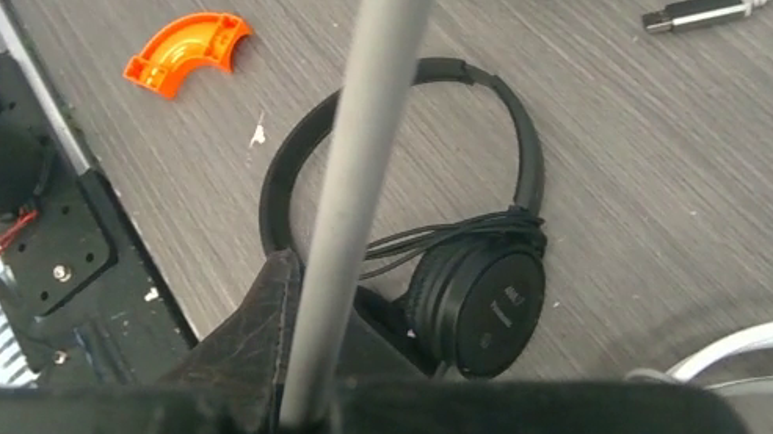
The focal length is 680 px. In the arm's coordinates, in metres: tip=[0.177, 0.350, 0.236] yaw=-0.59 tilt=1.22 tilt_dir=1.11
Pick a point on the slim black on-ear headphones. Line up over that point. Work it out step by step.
Slim black on-ear headphones: at (471, 303)
Spot straight below the gripper: (453, 359)
Error right in the picture: about 0.018 m
Error up in the picture: about 0.018 m
Picture right, in the arm's axes = (cos(yaw), sin(yaw)) = (cos(-0.59), sin(-0.59)) = (0.831, -0.556)
Picture up, in the arm's axes = (-sin(yaw), cos(yaw)) = (0.556, 0.831)
Move = error right * picture right + error up * picture up = 0.018 * (0.831, -0.556) + 0.018 * (0.556, 0.831) = (0.025, 0.005) m
Goal = tip + move = (0.177, 0.350) + (0.025, 0.005) = (0.202, 0.355) m
Length of the move = sqrt(0.025^2 + 0.005^2) = 0.025 m
Lined up before moving (within 0.02 m)? 0.025 >= 0.02, so no
